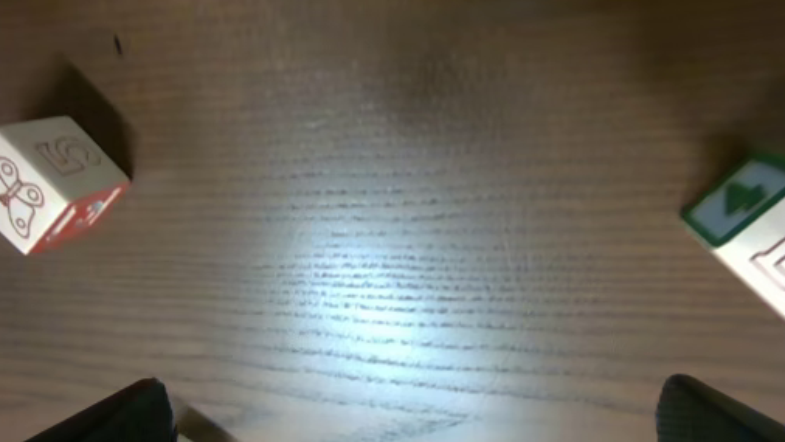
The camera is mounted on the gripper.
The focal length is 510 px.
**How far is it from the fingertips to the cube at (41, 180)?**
Around 0.135m.

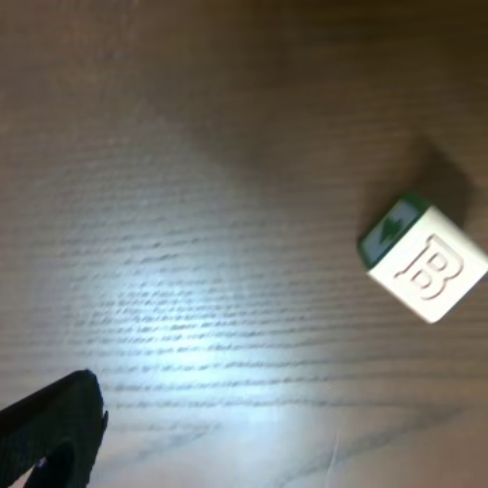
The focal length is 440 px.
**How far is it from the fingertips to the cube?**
Around 0.067m.

